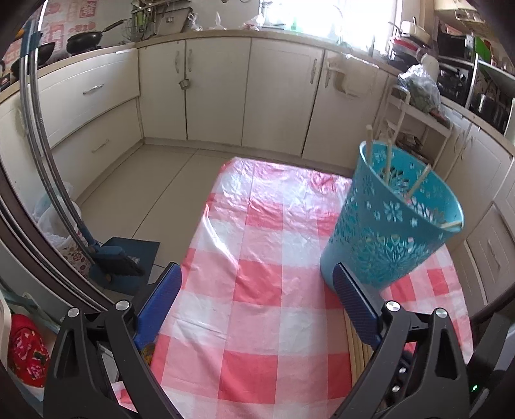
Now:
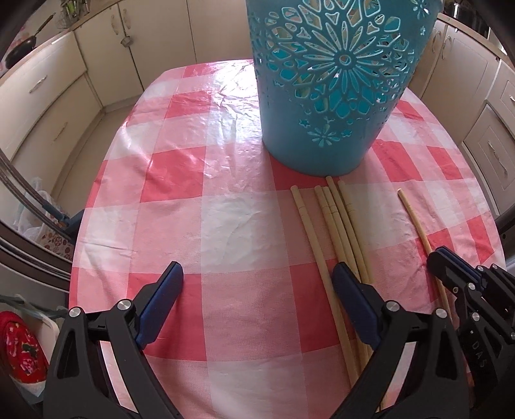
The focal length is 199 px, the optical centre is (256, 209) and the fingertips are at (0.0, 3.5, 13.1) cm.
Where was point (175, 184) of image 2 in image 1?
[260, 293]
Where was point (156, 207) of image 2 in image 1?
[246, 307]
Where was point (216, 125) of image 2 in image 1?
[288, 246]
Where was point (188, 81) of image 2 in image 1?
[260, 184]
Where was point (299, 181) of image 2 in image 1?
[339, 303]
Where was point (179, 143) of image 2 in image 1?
[261, 256]
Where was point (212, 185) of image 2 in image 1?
[287, 299]
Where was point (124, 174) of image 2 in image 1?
[215, 270]
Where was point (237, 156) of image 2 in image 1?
[303, 279]
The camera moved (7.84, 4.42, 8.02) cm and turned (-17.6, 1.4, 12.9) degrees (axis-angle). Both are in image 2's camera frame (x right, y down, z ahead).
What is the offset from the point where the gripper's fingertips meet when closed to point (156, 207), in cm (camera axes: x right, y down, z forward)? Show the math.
In image 1: (246, 307)
Lens distortion: too large to triangulate
Estimated depth: about 13.8 cm
Right of the camera: about -7.6 cm
Down from the camera: about -0.1 cm
From the fingertips = (right, down, depth) - fingertips = (-7.6, -0.1, 13.8) - (0.0, 3.5, 13.1) = (-7.6, -3.6, 0.7) cm
If I closed now, would that point be between the fingertips? no
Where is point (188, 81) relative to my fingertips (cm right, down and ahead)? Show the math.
In image 1: (260, 184)
Lens distortion: too large to triangulate
Estimated depth: about 23.7 cm
Right of the camera: about -10.1 cm
Down from the camera: about -18.9 cm
From the fingertips = (right, down, depth) - fingertips = (-10.1, -18.9, 23.7) - (0.0, 3.5, 13.1) = (-10.1, -22.4, 10.6) cm
If I closed now, would that point be between the fingertips? no
